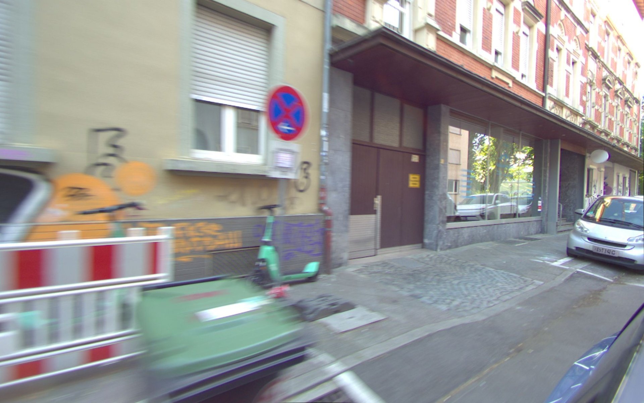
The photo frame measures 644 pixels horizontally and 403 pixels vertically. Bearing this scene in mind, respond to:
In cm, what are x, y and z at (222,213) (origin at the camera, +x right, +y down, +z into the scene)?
(-132, 21, 459)

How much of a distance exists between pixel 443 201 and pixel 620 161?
1940 centimetres

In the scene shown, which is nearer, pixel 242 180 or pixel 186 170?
pixel 186 170

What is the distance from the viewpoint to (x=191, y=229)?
13.7 feet

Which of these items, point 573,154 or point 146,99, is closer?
point 146,99

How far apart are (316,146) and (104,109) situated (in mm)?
3014

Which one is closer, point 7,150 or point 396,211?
point 7,150

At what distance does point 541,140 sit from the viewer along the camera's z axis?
1248cm

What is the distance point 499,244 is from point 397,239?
333 centimetres

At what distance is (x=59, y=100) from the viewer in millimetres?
3458

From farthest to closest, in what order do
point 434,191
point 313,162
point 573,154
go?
1. point 573,154
2. point 434,191
3. point 313,162

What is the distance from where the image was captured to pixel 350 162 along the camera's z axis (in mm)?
6018

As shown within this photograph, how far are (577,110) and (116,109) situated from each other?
17.0 m

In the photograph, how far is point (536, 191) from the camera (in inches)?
494

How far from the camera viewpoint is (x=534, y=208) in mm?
12609

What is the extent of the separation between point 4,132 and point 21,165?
1.26 feet

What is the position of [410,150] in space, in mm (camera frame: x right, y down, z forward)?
(2130, -1029, 7653)

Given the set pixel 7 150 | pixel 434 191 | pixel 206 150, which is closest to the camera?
pixel 7 150

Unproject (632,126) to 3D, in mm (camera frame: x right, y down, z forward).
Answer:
(20620, -4516, 21824)

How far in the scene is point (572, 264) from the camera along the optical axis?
23.0 feet

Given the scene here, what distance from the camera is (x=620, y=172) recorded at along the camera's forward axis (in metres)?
19.9

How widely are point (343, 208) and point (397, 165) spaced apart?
7.09ft

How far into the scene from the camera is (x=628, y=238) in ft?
23.2
